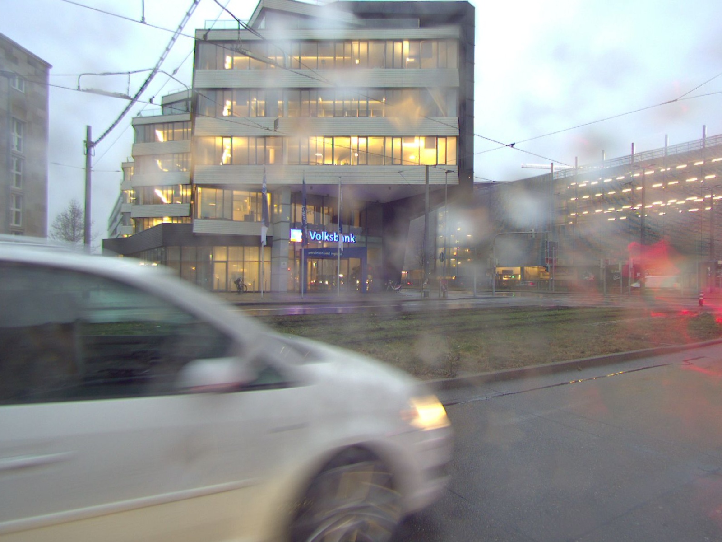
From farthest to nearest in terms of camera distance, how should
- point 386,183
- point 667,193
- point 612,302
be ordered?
point 667,193, point 386,183, point 612,302

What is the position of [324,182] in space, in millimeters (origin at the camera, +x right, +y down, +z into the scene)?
(-2960, -6783, 35479)

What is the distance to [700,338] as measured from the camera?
10.5 meters

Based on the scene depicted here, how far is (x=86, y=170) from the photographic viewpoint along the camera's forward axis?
23.8 meters

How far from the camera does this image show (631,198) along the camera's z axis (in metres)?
79.6

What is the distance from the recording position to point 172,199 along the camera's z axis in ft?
175

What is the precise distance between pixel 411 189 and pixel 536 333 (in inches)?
1131

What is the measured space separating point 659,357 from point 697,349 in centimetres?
206

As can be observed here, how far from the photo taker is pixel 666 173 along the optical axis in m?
74.5

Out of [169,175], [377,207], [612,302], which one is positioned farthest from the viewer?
[169,175]

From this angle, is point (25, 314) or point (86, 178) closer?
point (25, 314)

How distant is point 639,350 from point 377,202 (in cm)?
3573

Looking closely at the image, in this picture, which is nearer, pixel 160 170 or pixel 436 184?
pixel 436 184

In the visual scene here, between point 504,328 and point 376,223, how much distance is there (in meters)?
33.3

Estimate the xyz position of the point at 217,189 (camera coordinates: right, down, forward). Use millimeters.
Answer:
(-11699, -6409, 36187)

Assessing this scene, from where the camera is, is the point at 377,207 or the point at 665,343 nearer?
the point at 665,343

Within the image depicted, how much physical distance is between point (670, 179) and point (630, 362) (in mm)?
82225

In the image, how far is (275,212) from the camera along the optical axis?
36.4m

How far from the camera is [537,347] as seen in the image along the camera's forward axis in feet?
27.6

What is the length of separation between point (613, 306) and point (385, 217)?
25.4 meters

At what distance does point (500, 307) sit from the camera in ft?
64.4

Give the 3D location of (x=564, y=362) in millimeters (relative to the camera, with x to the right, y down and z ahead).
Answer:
(3390, 1454, 7418)

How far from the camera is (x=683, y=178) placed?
72.9 metres
